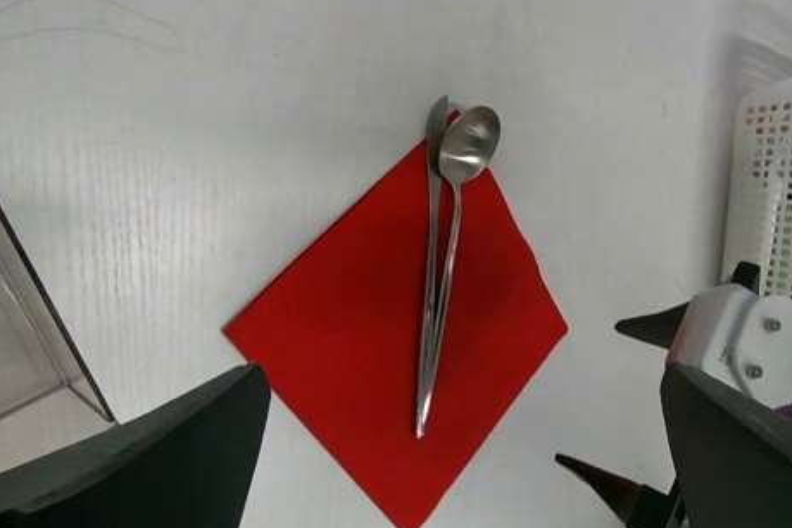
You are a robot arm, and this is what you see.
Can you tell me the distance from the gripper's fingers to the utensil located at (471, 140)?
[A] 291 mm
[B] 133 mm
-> A
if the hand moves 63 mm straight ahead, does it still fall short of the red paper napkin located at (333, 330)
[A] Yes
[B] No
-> A
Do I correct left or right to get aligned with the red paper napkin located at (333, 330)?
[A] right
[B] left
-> B
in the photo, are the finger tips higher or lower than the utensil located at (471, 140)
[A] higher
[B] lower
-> B
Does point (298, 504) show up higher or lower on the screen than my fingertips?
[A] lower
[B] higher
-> A
